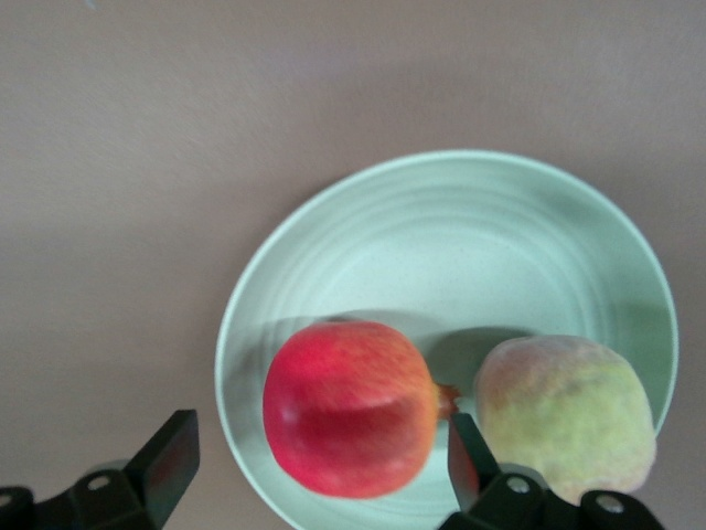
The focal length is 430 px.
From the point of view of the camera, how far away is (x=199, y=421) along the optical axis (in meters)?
0.24

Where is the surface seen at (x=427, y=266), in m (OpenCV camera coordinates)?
(0.037, 0.000, 0.219)

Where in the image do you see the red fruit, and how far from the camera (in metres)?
[352,409], 0.162 metres

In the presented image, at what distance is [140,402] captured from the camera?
0.769 ft

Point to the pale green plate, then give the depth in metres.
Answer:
(441, 237), 0.215 metres

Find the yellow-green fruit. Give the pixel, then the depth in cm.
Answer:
[568, 415], 15.1 cm

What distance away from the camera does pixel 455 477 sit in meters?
0.14

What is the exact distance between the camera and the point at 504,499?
100 mm

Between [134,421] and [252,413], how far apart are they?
7.2 centimetres

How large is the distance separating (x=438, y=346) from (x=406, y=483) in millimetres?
75

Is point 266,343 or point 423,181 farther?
point 266,343

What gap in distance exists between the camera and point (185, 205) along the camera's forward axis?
0.21m

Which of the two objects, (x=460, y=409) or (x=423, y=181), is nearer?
(x=423, y=181)

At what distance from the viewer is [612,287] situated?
0.703ft

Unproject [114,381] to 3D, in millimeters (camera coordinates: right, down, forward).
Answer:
(-132, 63, 232)

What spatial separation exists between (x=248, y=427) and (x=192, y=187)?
126 mm

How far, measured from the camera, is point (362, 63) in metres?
0.20

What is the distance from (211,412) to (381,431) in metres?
0.12

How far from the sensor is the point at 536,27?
19.7 centimetres

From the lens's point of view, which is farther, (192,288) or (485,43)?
(192,288)
